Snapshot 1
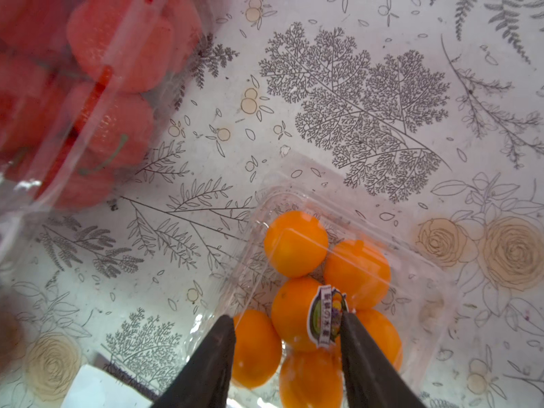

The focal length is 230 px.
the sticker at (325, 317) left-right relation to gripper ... right
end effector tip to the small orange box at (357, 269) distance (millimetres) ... 43
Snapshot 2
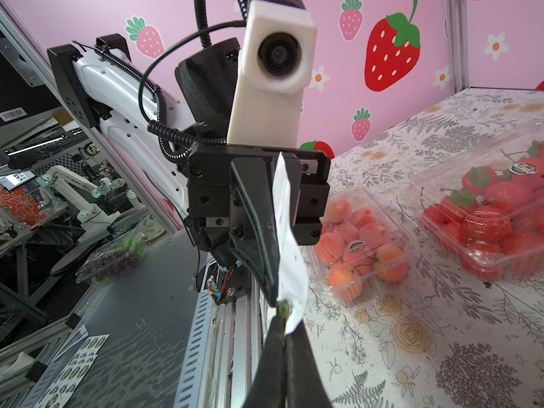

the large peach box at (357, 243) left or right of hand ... right
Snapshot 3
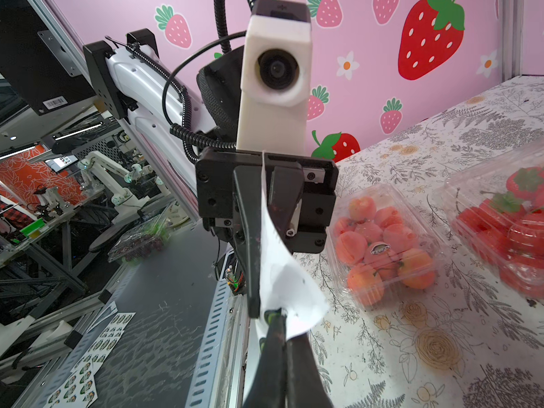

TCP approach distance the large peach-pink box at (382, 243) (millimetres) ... 189
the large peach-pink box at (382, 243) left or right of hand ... right
